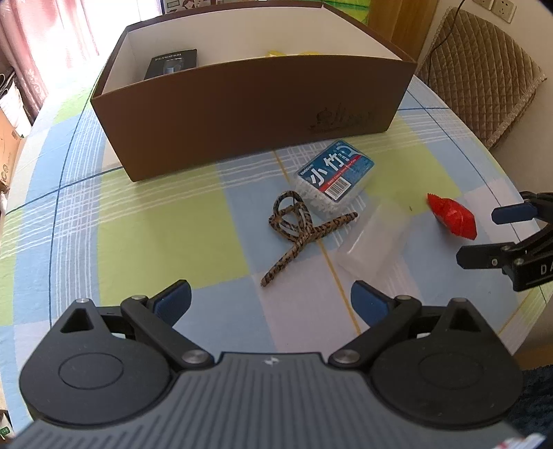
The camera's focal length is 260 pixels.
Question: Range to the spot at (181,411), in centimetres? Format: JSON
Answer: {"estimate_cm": 4.2}

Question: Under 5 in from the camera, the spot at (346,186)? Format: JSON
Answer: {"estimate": false}

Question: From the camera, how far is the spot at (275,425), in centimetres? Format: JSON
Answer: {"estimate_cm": 4.1}

